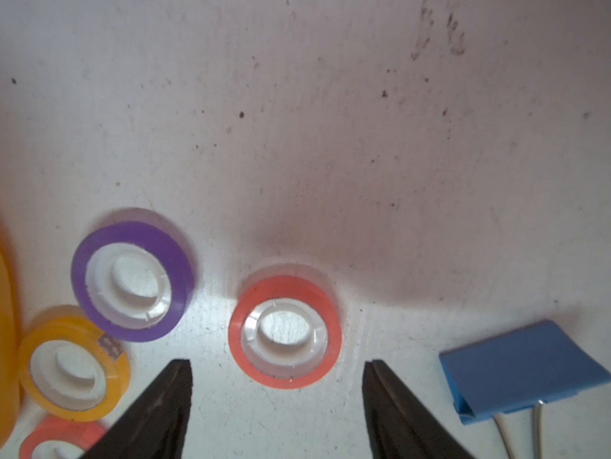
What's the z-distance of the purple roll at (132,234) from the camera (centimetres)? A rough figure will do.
approximately 11 cm
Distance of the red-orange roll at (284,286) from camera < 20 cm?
yes
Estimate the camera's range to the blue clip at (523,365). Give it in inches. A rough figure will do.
approximately 5 in
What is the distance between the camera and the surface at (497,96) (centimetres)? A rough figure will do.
approximately 10 cm
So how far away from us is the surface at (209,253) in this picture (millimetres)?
approximately 115 mm
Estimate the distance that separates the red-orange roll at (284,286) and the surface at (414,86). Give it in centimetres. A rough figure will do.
approximately 9 cm
